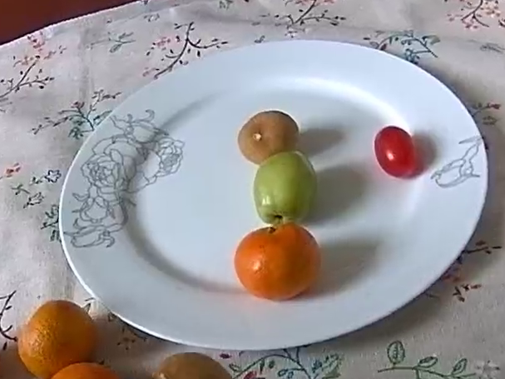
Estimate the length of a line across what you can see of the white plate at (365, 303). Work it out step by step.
Actual size ≈ 20.3 cm
Opposite edges: (58, 220), (489, 170)
Size in the image = √((489 − 58)² + (220 − 170)²) = 434 px
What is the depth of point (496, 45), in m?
0.322
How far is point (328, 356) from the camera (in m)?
0.233
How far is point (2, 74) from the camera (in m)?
0.438
